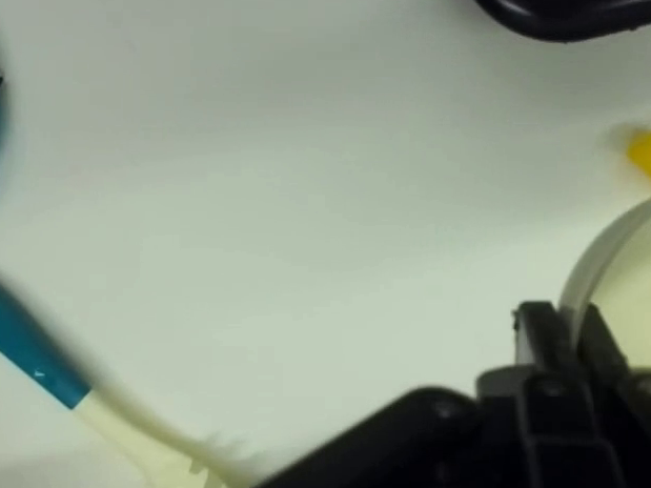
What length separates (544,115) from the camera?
0.263m

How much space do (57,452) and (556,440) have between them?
11.40 inches

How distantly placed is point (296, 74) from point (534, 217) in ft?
0.328

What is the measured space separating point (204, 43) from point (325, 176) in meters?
0.063

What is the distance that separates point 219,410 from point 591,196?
0.562 feet

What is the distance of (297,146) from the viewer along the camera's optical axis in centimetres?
28.6

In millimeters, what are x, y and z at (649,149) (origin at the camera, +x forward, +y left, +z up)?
(252, -110, 32)

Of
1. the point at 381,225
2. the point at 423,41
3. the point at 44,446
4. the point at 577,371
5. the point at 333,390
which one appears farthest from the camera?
the point at 44,446

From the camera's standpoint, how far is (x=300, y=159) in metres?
0.287

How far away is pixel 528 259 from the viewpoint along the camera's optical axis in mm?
277

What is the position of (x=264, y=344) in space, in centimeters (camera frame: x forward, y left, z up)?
(31.0, 2.4, -4.0)

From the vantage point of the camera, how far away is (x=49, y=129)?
0.306m

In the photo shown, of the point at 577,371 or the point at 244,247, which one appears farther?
the point at 244,247

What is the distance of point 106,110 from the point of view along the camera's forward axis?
0.299 metres

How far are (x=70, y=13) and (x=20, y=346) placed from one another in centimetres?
13.1

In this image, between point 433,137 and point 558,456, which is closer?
point 558,456

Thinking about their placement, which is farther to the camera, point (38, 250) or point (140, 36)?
point (38, 250)

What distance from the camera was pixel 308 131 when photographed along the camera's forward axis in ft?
0.931

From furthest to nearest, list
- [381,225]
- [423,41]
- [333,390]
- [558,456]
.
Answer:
[333,390] → [381,225] → [423,41] → [558,456]

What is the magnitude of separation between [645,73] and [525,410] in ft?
0.577

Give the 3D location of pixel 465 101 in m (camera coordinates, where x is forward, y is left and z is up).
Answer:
(0.268, -0.049, 0.050)

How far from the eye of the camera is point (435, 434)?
112mm

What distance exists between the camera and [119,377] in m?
0.328
